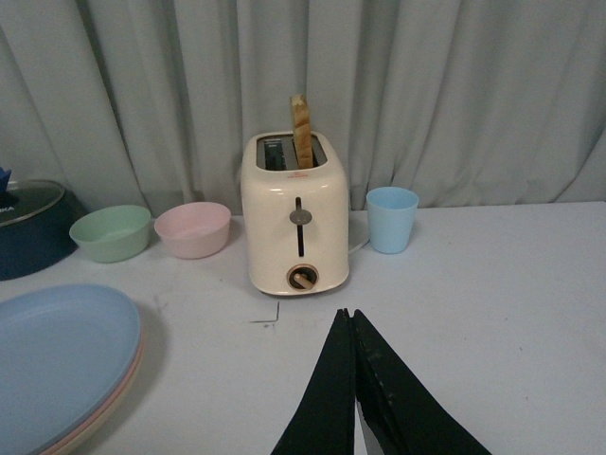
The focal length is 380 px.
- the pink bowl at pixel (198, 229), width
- 113 mm
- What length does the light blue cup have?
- 104 mm
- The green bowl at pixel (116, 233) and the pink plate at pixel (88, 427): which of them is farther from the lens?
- the green bowl
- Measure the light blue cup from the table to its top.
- 82 mm
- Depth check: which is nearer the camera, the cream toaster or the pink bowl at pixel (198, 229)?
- the cream toaster
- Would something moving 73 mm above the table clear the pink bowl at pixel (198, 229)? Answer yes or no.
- yes
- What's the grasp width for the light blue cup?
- 64 mm
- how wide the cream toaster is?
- 123 mm
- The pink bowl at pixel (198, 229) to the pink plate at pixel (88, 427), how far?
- 365 mm
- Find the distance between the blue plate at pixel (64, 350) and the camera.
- 416 mm
